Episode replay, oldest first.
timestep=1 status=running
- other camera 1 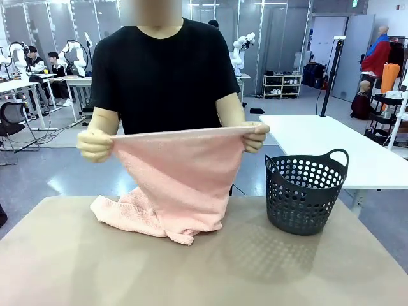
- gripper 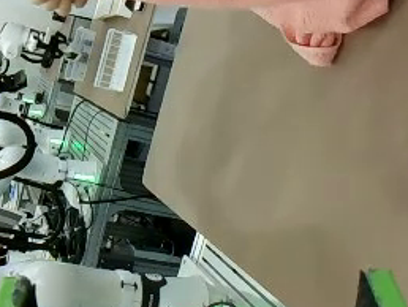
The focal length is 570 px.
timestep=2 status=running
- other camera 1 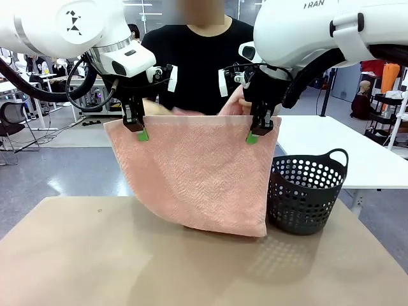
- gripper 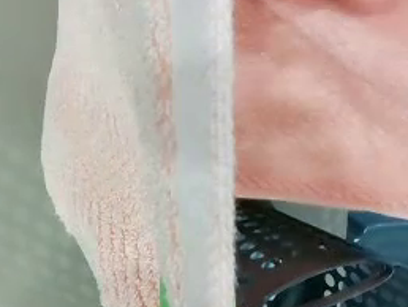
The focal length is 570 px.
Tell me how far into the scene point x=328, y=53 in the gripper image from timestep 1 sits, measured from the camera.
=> 2.3 ft
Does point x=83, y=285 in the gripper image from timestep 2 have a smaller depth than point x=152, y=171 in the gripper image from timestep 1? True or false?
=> true
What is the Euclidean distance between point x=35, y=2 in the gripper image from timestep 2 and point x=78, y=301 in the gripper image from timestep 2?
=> 0.9 ft
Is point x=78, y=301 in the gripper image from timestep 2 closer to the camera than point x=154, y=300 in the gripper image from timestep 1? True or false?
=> true
